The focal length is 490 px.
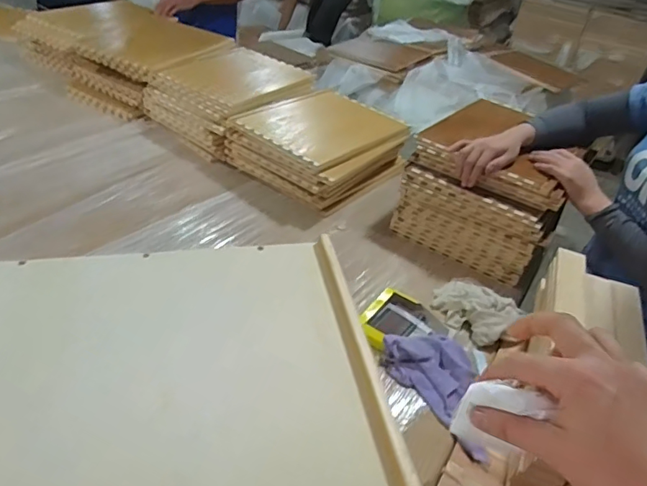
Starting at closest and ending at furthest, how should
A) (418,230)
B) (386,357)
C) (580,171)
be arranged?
1. (386,357)
2. (580,171)
3. (418,230)

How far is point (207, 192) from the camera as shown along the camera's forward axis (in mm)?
1086

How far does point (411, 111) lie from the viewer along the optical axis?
1751 millimetres

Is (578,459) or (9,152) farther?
(9,152)

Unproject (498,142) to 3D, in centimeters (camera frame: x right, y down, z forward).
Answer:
(32.0, -18.4, 90.3)

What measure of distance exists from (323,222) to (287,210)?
0.281ft

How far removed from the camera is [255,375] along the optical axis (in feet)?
1.372

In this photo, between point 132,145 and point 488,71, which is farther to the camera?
point 488,71

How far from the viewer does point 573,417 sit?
273 mm

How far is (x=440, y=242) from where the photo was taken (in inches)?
39.08

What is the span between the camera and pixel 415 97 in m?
1.760

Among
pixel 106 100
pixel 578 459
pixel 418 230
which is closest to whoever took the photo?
pixel 578 459

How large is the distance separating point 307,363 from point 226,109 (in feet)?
2.770

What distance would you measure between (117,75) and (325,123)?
61.5cm

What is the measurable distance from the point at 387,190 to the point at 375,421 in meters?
0.818

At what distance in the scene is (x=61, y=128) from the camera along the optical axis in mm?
1216

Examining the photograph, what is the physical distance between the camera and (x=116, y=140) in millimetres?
1222

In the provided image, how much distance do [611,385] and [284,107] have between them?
1055 millimetres

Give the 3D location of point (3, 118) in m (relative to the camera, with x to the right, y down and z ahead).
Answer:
(-0.769, -0.299, 1.185)

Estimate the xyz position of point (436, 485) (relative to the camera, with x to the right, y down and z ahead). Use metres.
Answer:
(0.143, 0.307, 0.626)

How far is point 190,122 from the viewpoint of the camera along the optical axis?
1.198 m

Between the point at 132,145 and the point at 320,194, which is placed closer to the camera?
the point at 320,194

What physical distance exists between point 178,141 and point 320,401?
3.217 feet
